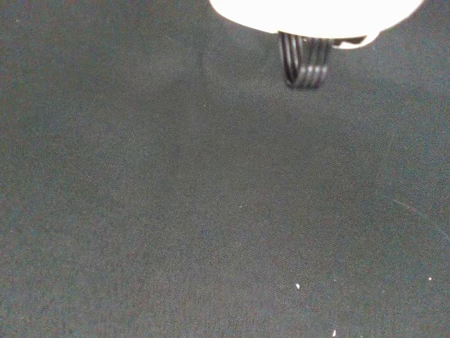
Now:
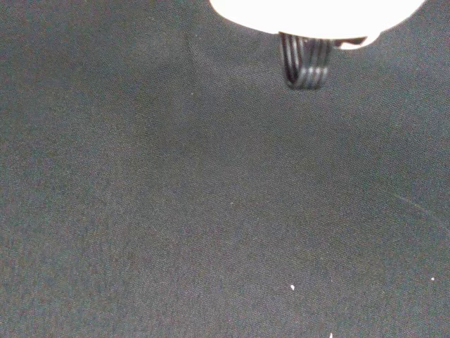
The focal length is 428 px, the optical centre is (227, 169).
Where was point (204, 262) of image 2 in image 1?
[214, 262]
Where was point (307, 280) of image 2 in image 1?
[311, 280]
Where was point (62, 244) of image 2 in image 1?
[82, 244]
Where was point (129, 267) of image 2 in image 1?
[144, 266]
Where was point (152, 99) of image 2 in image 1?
[167, 110]
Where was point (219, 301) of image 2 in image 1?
[229, 299]
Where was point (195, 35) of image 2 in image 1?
[207, 52]
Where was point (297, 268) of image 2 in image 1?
[302, 268]
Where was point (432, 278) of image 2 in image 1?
[430, 278]
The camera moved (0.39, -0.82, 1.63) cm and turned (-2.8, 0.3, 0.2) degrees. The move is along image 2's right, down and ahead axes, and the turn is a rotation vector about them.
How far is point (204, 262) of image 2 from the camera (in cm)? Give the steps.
Same point in image 1: (214, 262)
Lens distortion: small
Corrected for the turn = (214, 262) rotated by (2.8, -0.3, -0.2) degrees = (212, 240)
Shift in y = 240 − 262 = -22 px
Pixels from centre = 240 − 169 = 71 px
Depth = (focal length × move down − pixels from centre × move ahead) ÷ shift = (428 × (-0.82) − 71 × 1.63) ÷ (-22) = (-350.96 − 115.73) ÷ (-22) = -466.69 ÷ (-22) = 21.2 cm
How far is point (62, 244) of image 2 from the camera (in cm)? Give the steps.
Same point in image 1: (82, 244)
Lens distortion: small
Corrected for the turn = (82, 244) rotated by (2.8, -0.3, -0.2) degrees = (81, 223)
Shift in y = 223 − 244 = -21 px
Pixels from centre = 223 − 169 = 54 px
Depth = (focal length × move down − pixels from centre × move ahead) ÷ shift = (428 × (-0.82) − 54 × 1.63) ÷ (-21) = (-350.96 − 88.02) ÷ (-21) = -438.98 ÷ (-21) = 20.9 cm
